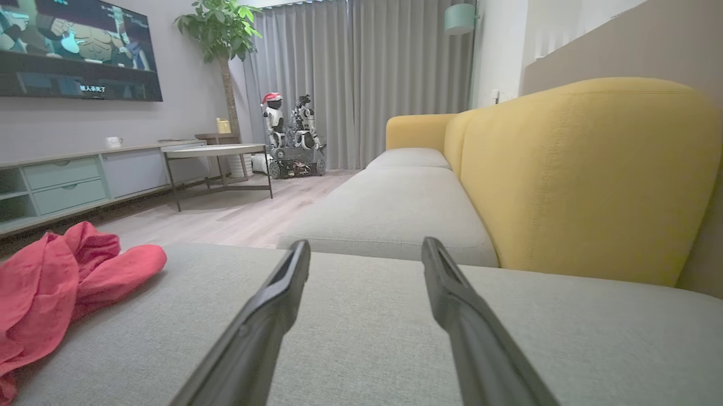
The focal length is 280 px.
(1) please estimate depth for the television
Reply in plain English.
Solution: It's 1.82 m away.
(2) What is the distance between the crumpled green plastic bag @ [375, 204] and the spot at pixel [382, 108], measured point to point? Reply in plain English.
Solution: I don't see a crumpled green plastic bag.
(3) How far back from the lens is the spot at pixel [276, 17]? Reply in plain English.
Solution: 3.52 m.
(4) Point to a curtain, then give the depth in m.
Solution: [361, 79], 3.54 m
